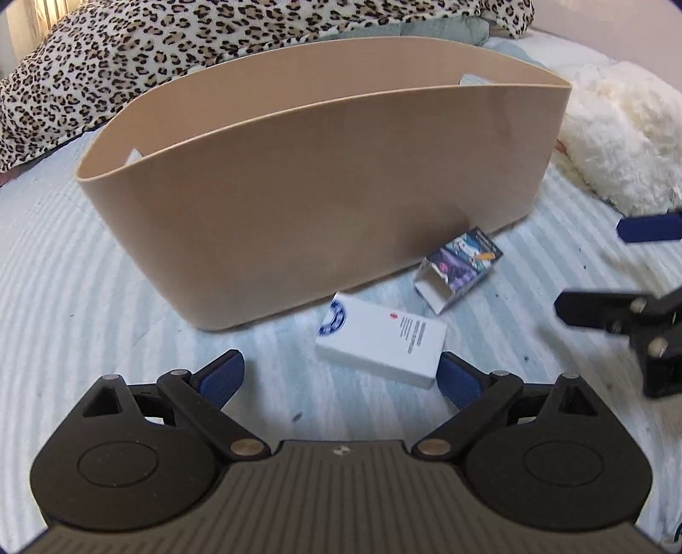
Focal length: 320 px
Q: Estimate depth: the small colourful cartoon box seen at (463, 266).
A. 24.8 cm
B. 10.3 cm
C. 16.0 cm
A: C
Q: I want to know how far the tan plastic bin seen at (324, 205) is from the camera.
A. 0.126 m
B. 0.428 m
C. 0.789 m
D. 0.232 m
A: A
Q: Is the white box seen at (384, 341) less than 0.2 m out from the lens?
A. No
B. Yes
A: B
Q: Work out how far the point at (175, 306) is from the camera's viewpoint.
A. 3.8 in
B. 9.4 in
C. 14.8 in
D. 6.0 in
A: D
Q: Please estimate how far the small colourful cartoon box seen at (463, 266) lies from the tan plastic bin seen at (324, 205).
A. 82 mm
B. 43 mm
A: A
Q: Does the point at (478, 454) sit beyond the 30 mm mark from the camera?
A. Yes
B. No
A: A
